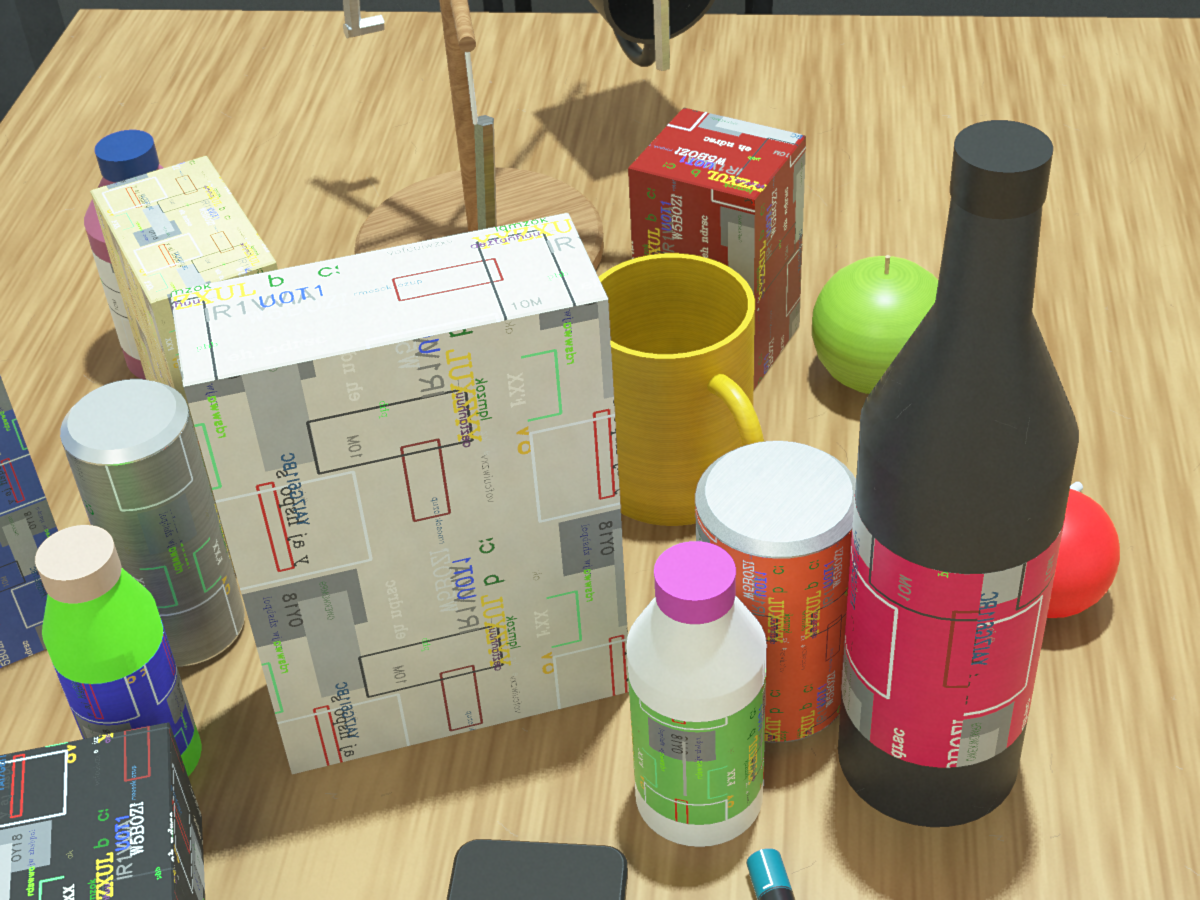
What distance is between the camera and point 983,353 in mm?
559

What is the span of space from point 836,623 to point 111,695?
0.963ft

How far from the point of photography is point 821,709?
2.375ft

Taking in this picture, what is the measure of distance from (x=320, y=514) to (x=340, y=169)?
49.6cm

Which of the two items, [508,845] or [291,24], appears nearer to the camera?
[508,845]

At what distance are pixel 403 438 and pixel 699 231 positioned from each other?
0.908 ft

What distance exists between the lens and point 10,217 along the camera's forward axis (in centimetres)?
107.0

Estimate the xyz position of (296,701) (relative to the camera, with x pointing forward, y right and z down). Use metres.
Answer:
(0.707, -0.126, 0.104)

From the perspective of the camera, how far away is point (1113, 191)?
1.030 metres

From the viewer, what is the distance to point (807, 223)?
102.1cm

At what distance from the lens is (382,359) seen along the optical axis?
0.605m

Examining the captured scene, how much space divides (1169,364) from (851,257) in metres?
0.190

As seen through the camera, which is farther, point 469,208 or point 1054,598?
point 469,208

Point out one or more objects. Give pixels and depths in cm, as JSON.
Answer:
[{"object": "box", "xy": [728, 211], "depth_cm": 83.8}, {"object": "can", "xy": [787, 569], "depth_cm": 65.9}]

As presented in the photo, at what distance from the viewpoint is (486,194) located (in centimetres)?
80.8

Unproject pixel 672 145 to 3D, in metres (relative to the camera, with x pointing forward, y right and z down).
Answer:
(0.864, 0.037, -0.154)

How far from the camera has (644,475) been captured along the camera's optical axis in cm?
81.8
